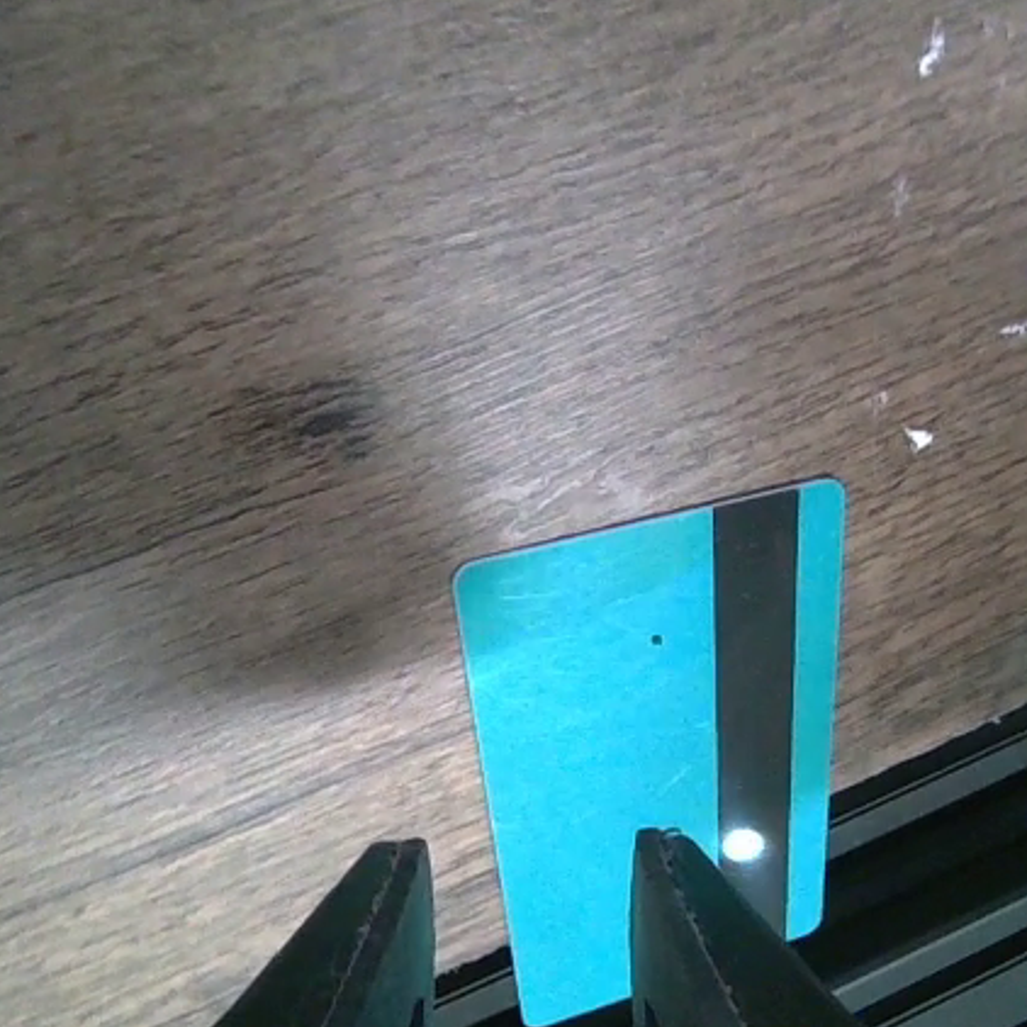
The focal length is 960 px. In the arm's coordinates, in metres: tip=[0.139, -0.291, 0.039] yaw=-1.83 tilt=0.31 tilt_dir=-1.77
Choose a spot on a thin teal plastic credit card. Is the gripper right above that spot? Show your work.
Thin teal plastic credit card: pixel (651, 660)
Where the gripper would land: (454, 715)
Gap right in the picture ≈ 0.028 m
Gap up in the picture ≈ 0.003 m
Picture right, in the arm's axes = (cos(yaw), sin(yaw)) = (cos(-1.83), sin(-1.83)) = (-0.256, -0.967)
Picture up, in the arm's axes = (-sin(yaw), cos(yaw)) = (0.967, -0.256)
Move = gap right × picture right + gap up × picture up = 0.028 × (-0.256, -0.967) + 0.003 × (0.967, -0.256) = (-0.004, -0.028) m
New position = tip + move = (0.139, -0.291) + (-0.004, -0.028) = (0.135, -0.319) m
Distance to move = √((-0.004)² + (-0.028)²) = 0.028 m
Lined up (within 0.02 m)? 0.028 ≥ 0.02, so no
